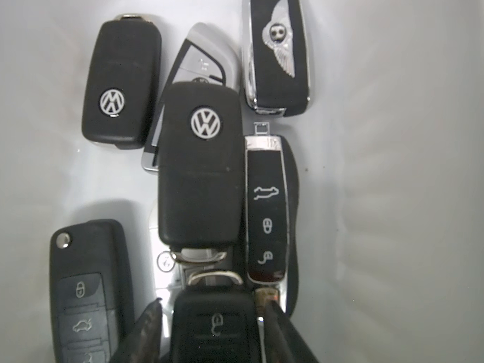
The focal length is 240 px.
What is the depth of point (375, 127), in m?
0.101
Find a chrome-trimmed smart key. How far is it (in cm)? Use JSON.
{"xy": [206, 61], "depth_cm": 12.1}
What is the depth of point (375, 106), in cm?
10.1
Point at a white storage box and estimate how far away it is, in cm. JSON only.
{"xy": [419, 307], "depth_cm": 7.4}
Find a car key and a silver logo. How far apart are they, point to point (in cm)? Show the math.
Car key: at (91, 288), depth ≈ 10.2 cm
Silver logo: at (277, 31), depth ≈ 11.4 cm
Gap in the image plane ≈ 13.7 cm
Depth gap = 11.4 − 10.2 = 1.2 cm
Straight-line distance = √(gap in the image plane² + depth gap²) = √(13.7² + 1.2²) = 13.8 cm
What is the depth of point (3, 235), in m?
0.091
